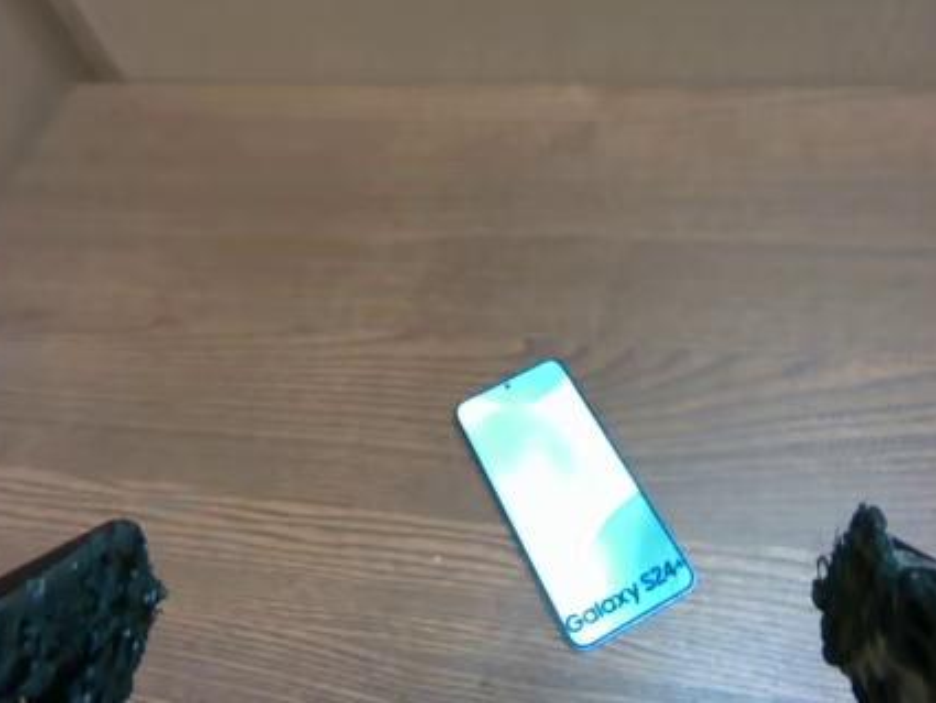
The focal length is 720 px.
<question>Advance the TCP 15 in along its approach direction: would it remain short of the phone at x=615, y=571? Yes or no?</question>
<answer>no</answer>
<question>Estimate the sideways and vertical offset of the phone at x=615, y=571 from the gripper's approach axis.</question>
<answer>6.0 cm right; 21.9 cm down</answer>
